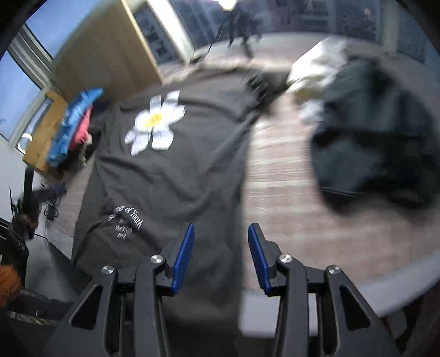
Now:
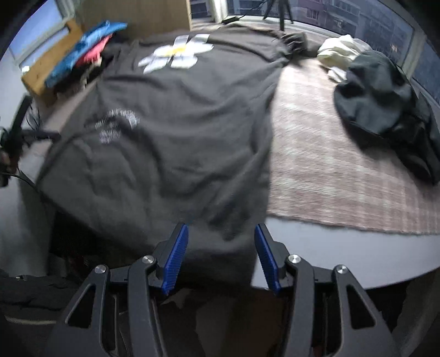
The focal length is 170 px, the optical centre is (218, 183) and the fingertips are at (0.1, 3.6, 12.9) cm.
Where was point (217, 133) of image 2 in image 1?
[202, 231]
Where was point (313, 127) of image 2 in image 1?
[284, 205]
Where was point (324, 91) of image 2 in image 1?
[297, 144]
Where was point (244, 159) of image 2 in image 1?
[223, 253]
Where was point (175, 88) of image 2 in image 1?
[161, 177]
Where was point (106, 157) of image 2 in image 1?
[127, 251]
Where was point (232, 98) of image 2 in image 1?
[209, 191]
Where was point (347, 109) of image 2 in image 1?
[323, 167]
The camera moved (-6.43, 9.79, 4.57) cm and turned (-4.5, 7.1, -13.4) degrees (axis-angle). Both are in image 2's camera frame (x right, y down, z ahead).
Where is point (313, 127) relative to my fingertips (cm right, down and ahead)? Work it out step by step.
Same point in image 1: (284, 205)
Lens distortion: too large to triangulate
Estimated depth ≈ 17.8 cm
Right of the camera ≈ 11.7 cm
Down from the camera ≈ -7.0 cm
Offset = (right, down, depth) − fingertips = (11.7, -7.0, 17.8) − (0.1, 3.6, 12.9) = (11.6, -10.6, 4.9) cm
Between the fingers? no
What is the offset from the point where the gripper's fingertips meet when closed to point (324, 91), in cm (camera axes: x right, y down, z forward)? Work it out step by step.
Same point in image 1: (297, 144)
Lens distortion: too large to triangulate
Estimated depth ≈ 20.4 cm
Right of the camera ≈ 17.1 cm
Down from the camera ≈ -15.0 cm
Offset = (right, down, depth) − fingertips = (17.1, -15.0, 20.4) − (0.1, 3.6, 12.9) = (17.0, -18.6, 7.5) cm
Between the fingers? no
